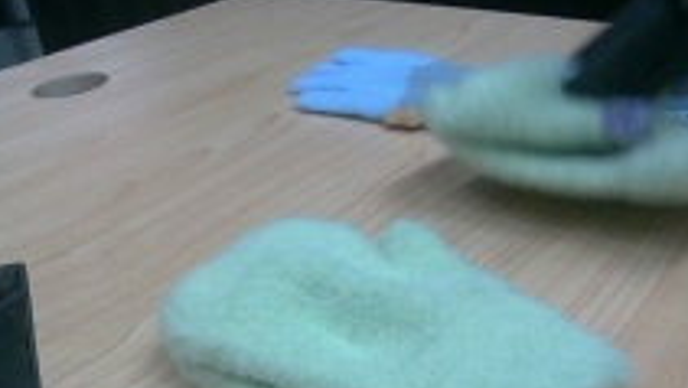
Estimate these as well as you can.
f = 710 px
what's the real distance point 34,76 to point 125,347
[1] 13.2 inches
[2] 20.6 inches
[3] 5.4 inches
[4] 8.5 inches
1
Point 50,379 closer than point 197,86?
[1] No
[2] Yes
2
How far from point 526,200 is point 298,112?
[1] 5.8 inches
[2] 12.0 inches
1
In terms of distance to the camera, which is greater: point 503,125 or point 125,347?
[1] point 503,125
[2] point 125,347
1
